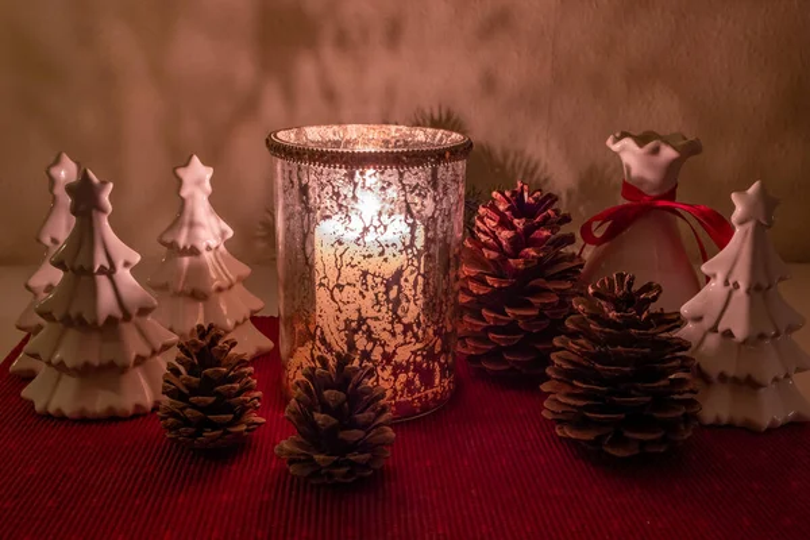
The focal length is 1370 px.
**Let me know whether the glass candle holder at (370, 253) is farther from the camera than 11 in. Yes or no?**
yes

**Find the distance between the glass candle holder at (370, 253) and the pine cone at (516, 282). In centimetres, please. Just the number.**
9.7

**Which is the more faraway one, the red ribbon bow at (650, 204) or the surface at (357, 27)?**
surface at (357, 27)

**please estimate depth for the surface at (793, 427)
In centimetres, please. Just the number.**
68.7

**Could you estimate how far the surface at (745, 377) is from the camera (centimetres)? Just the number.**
67.8

